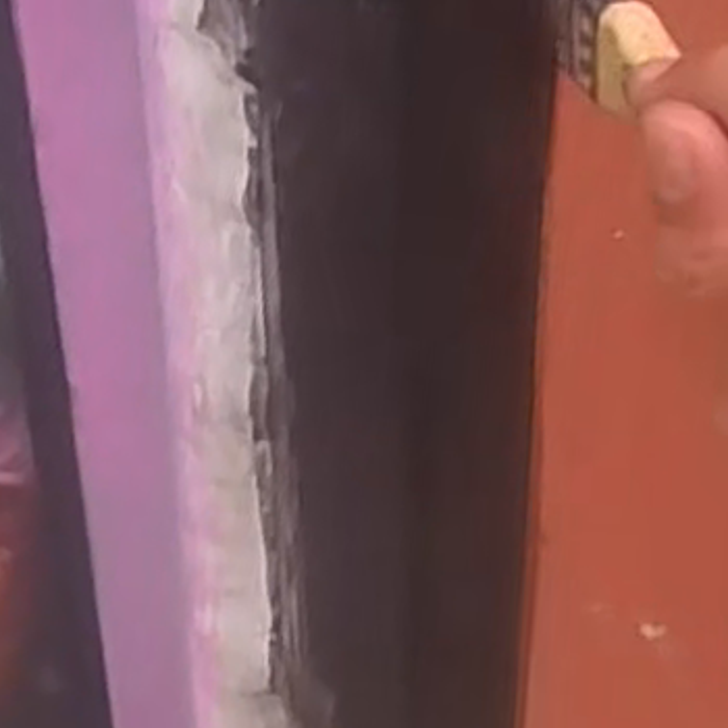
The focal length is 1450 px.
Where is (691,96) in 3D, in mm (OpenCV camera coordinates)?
(51, -41, 221)

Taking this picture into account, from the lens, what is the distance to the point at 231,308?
0.404 metres

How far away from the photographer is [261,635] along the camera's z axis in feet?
1.540

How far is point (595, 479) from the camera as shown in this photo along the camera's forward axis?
0.418 meters

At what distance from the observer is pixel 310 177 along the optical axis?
357 mm

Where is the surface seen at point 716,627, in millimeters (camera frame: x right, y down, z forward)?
(112, 84, 454)

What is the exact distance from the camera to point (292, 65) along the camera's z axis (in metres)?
0.342

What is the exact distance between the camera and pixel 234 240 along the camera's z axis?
39.3 cm

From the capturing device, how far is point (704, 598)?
1.475 ft

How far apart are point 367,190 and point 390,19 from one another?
0.043m

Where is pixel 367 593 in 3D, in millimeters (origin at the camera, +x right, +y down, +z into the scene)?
(1, 67, 430)

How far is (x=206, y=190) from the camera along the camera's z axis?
38.5 centimetres

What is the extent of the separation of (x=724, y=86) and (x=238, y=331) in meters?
0.212

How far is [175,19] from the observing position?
0.358 m
